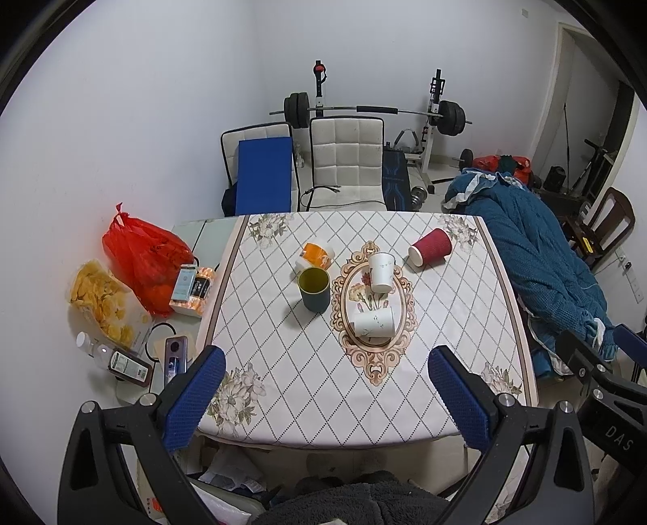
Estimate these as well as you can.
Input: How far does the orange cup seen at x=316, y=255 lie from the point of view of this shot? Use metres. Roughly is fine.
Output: It's roughly 0.63 m from the lens.
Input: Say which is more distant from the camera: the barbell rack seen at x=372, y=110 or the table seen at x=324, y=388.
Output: The barbell rack is farther.
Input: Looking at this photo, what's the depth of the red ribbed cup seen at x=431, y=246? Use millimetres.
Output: Close to 633 mm.
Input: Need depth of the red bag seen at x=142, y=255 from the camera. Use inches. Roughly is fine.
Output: Looks like 21 in.
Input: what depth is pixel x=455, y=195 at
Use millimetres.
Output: I'd say 1648 mm.
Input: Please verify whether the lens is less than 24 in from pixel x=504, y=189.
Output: no
